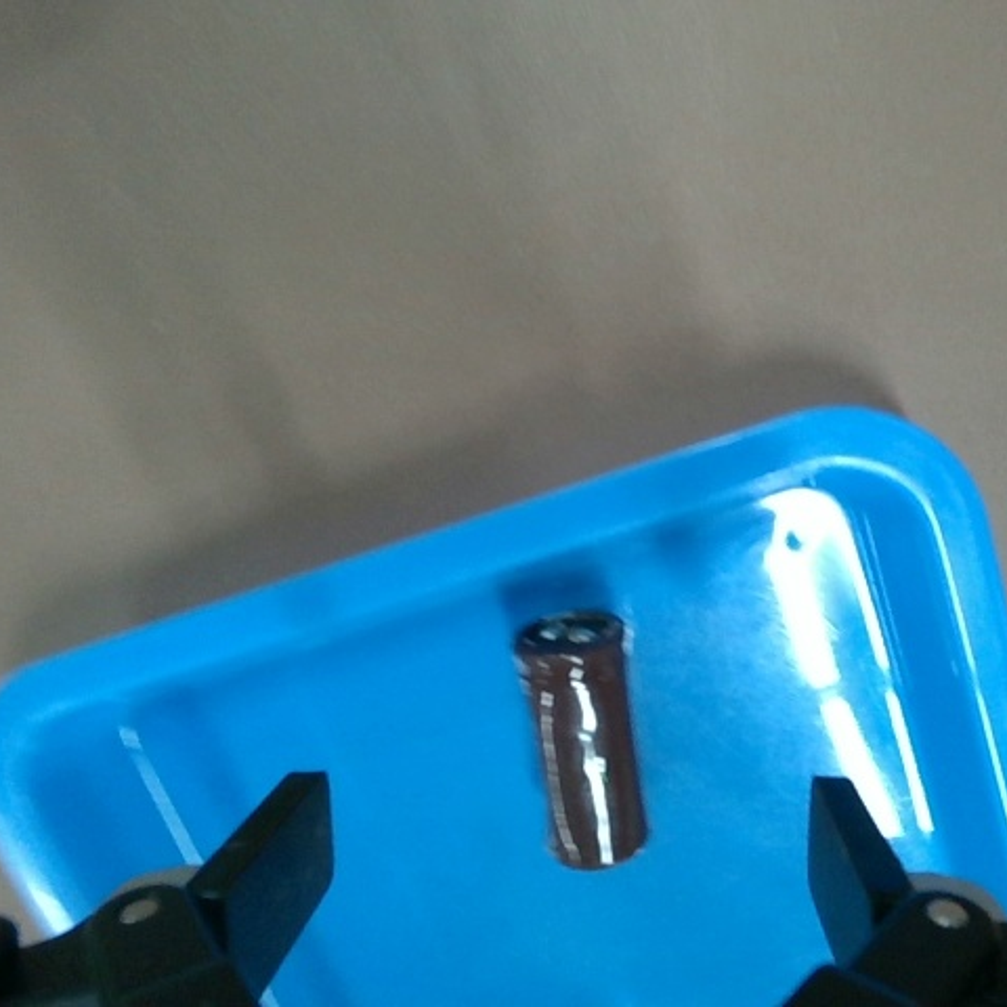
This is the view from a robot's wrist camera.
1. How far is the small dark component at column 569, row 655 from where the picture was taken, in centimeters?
19.7 centimeters.
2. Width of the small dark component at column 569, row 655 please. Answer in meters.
0.023 meters.
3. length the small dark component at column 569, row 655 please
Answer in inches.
2.6 inches.
